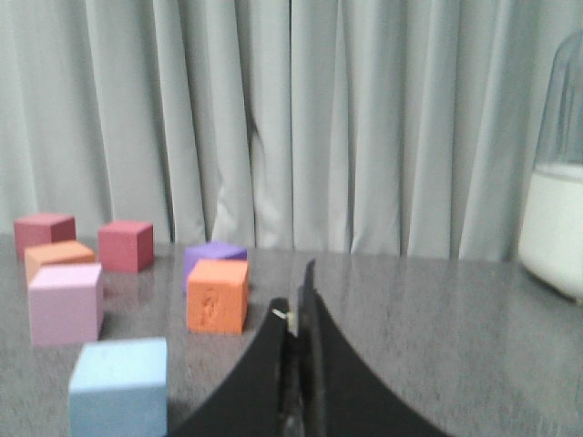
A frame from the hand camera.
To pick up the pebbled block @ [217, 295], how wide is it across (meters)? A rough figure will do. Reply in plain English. A grasp on the pebbled block @ [217, 295] requires a jaw opening of about 0.06 m.
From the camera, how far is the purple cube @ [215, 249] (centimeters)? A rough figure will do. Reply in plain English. The z-distance from the camera to the purple cube @ [215, 249] is 57 cm.
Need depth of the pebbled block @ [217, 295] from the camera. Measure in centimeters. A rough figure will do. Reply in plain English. The z-distance from the camera to the pebbled block @ [217, 295] is 48 cm.
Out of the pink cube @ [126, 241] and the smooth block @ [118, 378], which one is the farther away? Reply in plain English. Depth comparison of the pink cube @ [126, 241] and the smooth block @ [118, 378]: the farther is the pink cube.
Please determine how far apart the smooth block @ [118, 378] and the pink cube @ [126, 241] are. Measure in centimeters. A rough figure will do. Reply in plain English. The distance of the smooth block @ [118, 378] from the pink cube @ [126, 241] is about 37 cm.
